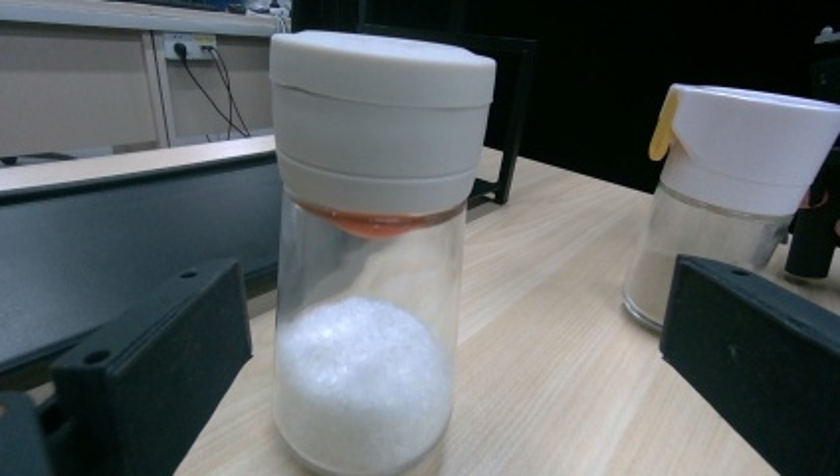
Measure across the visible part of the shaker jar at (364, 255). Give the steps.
Actual size ≈ 4.6 cm
Edge pixels: (279, 245), (460, 268)
Size in the image = √((460 − 279)² + (268 − 245)²) = 182 px
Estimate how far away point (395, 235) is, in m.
0.096
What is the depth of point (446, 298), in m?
0.112
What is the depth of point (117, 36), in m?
1.260
